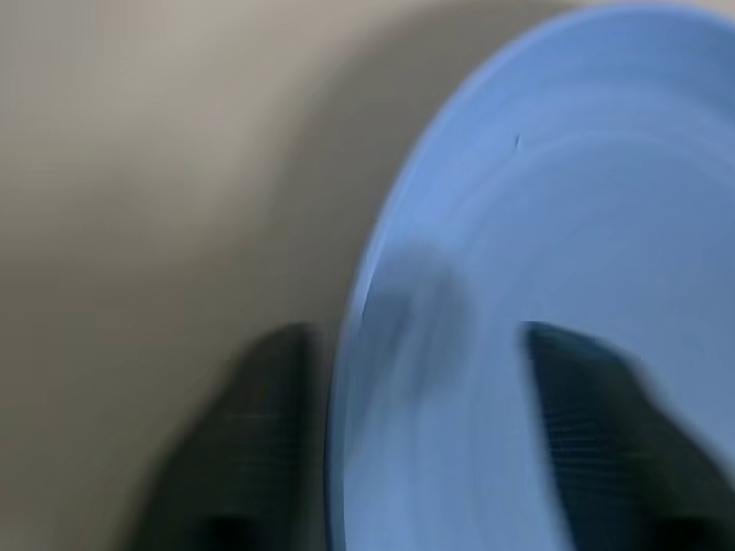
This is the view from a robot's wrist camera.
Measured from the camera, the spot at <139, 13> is 0.10m away.
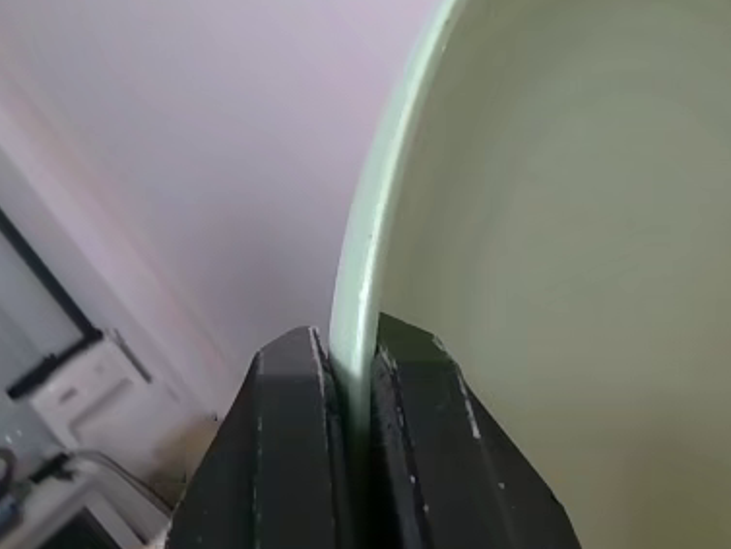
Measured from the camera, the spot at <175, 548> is 0.06m away.
